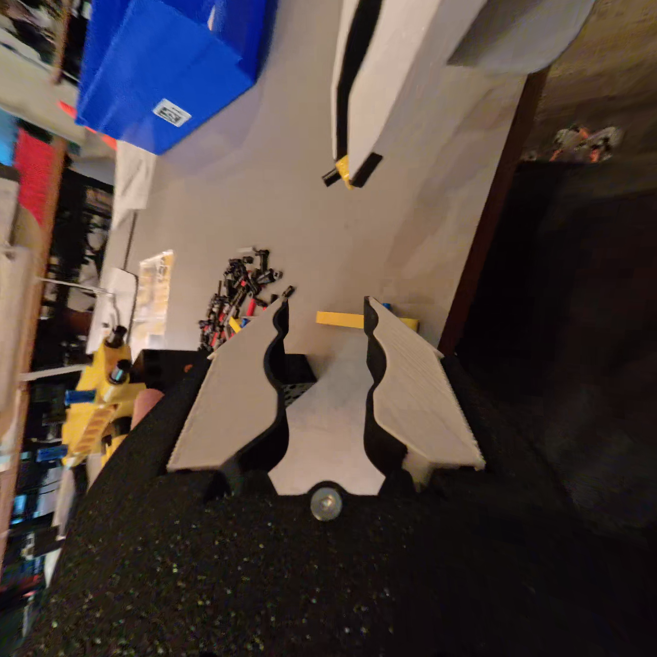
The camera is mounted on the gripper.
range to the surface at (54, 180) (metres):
1.252
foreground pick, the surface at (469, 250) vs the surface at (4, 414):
surface at (469, 250)
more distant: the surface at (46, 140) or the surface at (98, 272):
surface at (46, 140)
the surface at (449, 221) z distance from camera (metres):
0.146
